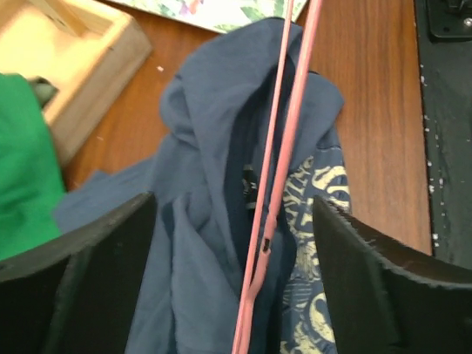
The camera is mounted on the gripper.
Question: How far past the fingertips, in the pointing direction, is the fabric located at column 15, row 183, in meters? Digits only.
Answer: 0.105

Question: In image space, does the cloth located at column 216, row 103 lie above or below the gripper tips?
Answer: above

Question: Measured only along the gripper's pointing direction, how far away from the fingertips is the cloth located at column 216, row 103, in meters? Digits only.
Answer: 0.148

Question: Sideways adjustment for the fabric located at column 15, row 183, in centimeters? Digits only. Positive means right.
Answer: -21.3

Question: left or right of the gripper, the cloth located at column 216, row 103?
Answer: left

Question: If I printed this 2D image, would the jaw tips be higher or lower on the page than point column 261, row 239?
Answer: higher

